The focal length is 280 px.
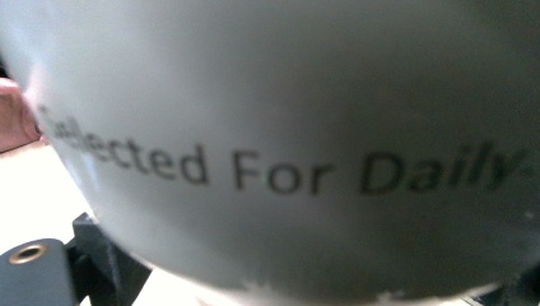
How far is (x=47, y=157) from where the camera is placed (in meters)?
0.343

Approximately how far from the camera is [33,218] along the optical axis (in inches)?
9.85

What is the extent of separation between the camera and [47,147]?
36.5 cm

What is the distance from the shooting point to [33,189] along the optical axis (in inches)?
11.30

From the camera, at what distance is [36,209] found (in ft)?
0.853
